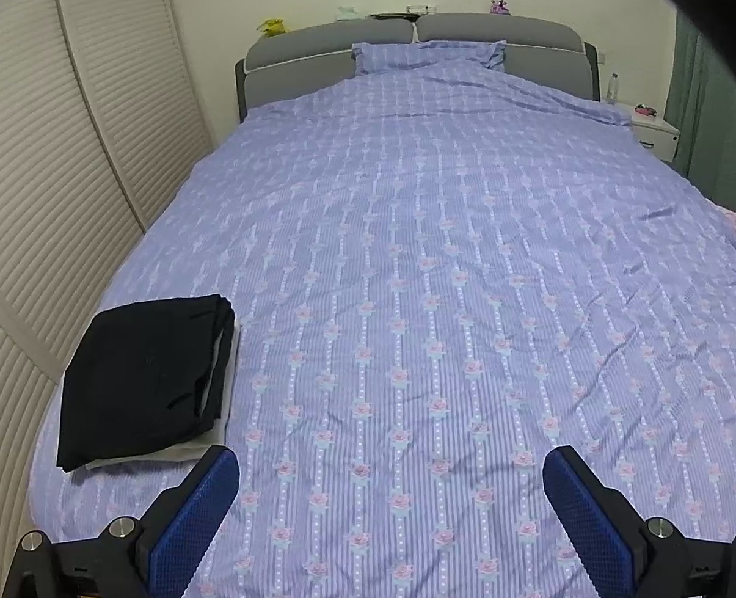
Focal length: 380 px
Q: camera to the point at (443, 362) longer than camera to the point at (416, 537)? Write 1 for yes and 0 for no.
A: 1
Q: please estimate depth for the point at (322, 178)
Reply in plain English.
A: The distance from the camera to the point at (322, 178) comes out to 1060 mm.
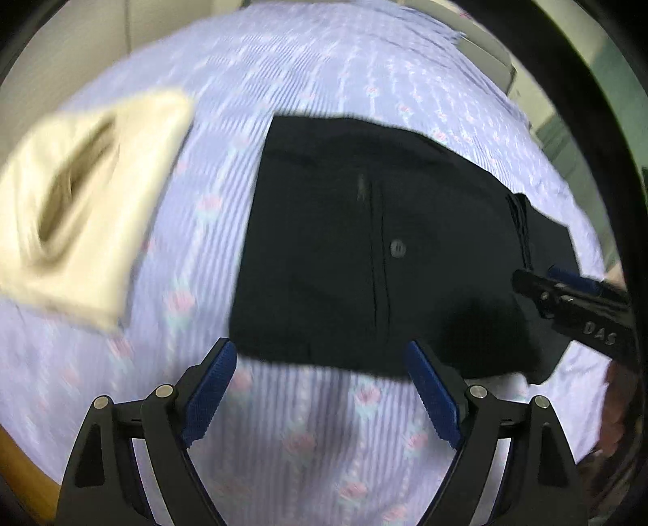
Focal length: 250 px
Q: camera to the point at (528, 274) longer than camera to the point at (492, 319)? Write 1 for yes and 0 for no.
A: 0
Q: please estimate depth for the point at (472, 165)
Reply in plain English.
A: The distance from the camera to the point at (472, 165) comes out to 306 mm.
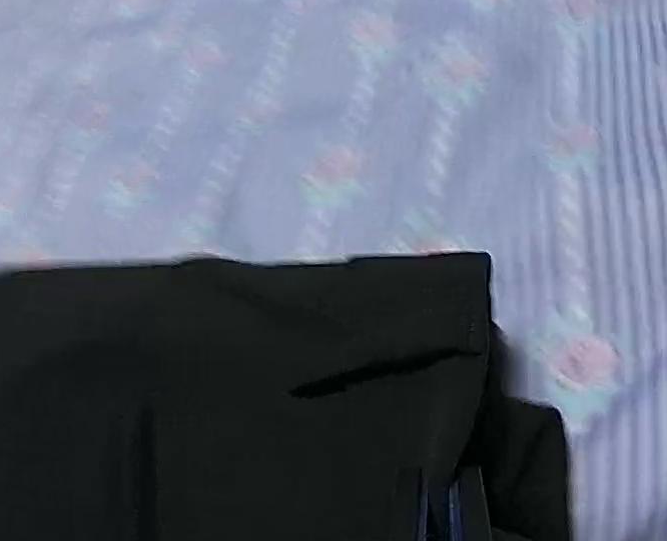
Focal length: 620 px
Q: camera to the point at (195, 76) longer than camera to the point at (572, 196)? Write 1 for yes and 0 for no.
A: 1
Q: please estimate depth for the point at (509, 472)
Reply in plain English.
A: The distance from the camera to the point at (509, 472) comes out to 162 mm.
